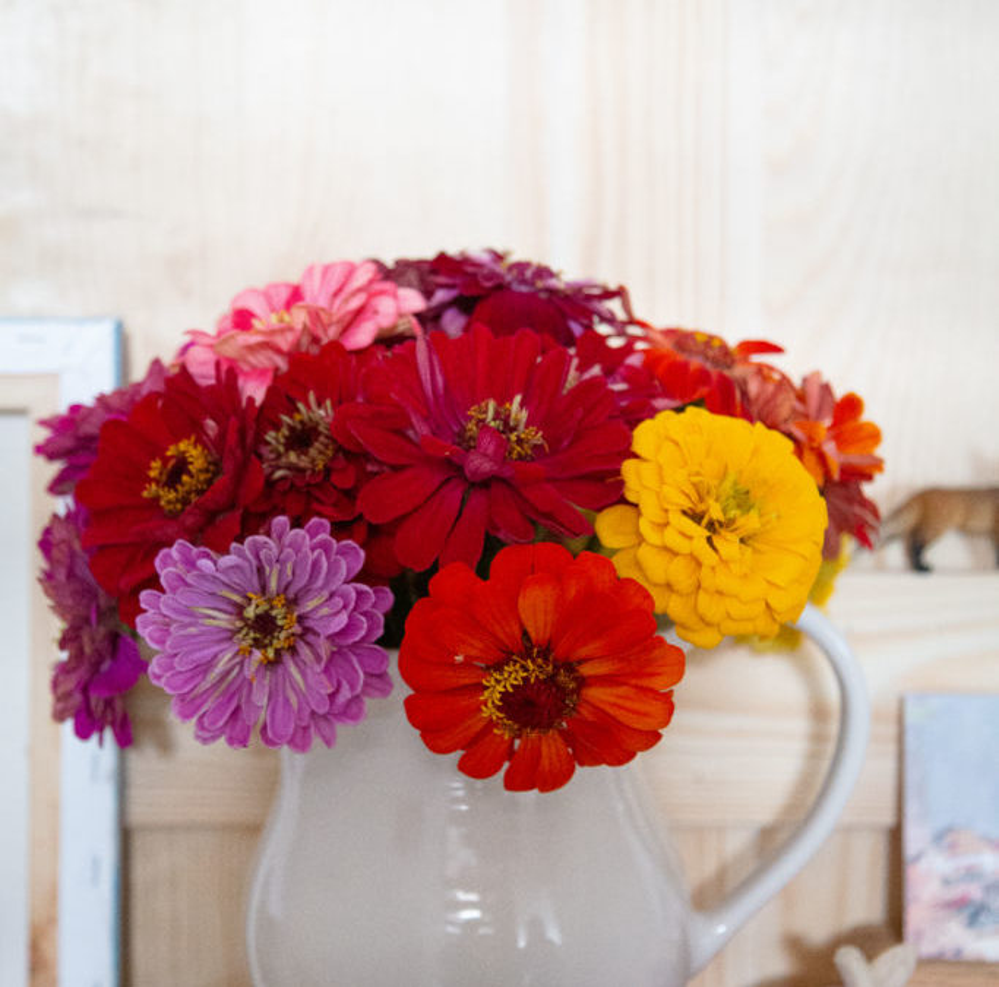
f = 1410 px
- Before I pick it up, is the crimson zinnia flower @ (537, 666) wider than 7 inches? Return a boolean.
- false
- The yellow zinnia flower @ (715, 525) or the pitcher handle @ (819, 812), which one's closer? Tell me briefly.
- The closer one is the yellow zinnia flower.
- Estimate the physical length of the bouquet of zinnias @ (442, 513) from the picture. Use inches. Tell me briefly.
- It comes to about 8.9 inches.
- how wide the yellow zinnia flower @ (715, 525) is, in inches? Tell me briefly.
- 2.6 inches, roughly.
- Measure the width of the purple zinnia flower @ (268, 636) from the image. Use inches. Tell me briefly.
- About 2.6 inches.
